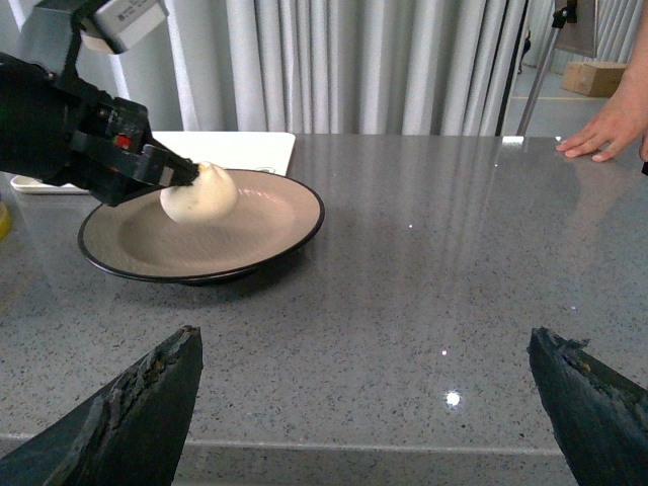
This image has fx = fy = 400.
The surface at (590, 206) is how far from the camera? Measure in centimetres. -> Roughly 51.7 cm.
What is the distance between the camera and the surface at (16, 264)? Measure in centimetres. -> Roughly 39.7 cm.
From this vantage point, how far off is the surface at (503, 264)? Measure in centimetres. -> Roughly 39.6 cm.
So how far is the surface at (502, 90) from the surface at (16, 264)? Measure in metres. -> Roughly 0.807 m.
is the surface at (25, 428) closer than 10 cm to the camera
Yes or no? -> No.
